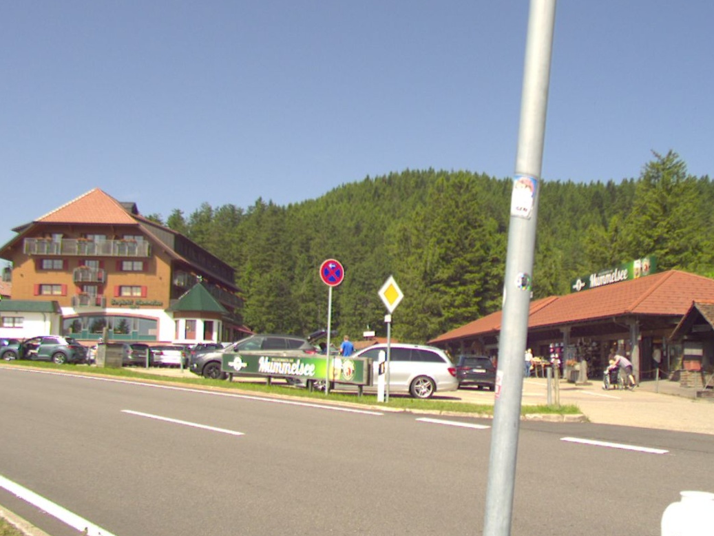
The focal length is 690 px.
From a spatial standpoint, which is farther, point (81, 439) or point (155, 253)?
point (155, 253)

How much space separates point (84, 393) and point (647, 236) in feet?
208

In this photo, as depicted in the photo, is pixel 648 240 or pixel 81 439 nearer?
pixel 81 439

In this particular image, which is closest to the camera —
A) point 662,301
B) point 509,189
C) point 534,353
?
point 509,189

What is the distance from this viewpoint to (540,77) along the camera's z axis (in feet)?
5.01

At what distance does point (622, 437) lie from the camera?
9.98 metres

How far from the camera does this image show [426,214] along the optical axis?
74.3 m

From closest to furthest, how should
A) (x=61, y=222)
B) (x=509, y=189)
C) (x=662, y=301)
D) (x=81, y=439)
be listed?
(x=509, y=189), (x=81, y=439), (x=662, y=301), (x=61, y=222)

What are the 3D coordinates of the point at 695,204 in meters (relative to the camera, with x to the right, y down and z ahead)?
(34.49, -6.33, 68.49)

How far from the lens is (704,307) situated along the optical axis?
27.0 m

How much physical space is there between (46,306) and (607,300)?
6516 cm

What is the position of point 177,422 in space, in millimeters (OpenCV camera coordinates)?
(-2882, 2429, 11104)

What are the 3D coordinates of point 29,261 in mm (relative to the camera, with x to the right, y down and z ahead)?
(-37696, -631, 82015)

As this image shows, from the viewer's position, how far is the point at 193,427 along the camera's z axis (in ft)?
34.9

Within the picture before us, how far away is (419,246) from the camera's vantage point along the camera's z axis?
2977 inches

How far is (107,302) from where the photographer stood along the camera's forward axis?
81.0m

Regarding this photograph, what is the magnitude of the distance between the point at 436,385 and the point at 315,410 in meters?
5.74

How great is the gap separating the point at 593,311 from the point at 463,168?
1354 inches

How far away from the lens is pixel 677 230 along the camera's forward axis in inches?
2622

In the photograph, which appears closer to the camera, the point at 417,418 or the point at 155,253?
the point at 417,418

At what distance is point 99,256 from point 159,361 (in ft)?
142

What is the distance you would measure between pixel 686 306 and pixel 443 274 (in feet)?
138

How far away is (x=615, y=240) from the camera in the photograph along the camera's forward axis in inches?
2926
